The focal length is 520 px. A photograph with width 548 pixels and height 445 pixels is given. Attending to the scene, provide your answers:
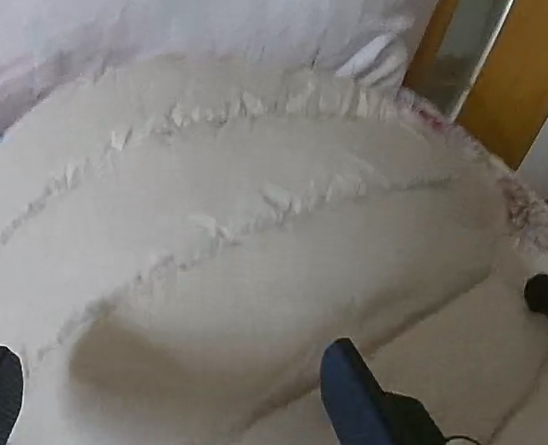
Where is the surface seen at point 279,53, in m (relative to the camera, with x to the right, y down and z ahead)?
(0.007, -0.128, 0.377)

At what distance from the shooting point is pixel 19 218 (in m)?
0.159

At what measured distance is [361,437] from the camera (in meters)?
0.092

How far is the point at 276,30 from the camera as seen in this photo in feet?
1.190

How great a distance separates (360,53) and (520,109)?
56.63 inches

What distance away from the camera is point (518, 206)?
536 millimetres

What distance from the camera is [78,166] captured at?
0.536 feet

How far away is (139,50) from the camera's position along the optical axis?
308mm

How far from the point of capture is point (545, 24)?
1.465 m

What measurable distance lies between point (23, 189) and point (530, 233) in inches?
19.40

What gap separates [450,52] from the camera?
1.515 meters

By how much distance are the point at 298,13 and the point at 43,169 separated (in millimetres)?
264

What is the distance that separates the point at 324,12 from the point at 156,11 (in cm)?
14.3

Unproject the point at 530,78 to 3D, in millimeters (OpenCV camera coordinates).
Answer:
(903, -480, 1563)

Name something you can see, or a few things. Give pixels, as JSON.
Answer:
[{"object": "cream quilted puffer jacket", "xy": [225, 276]}]
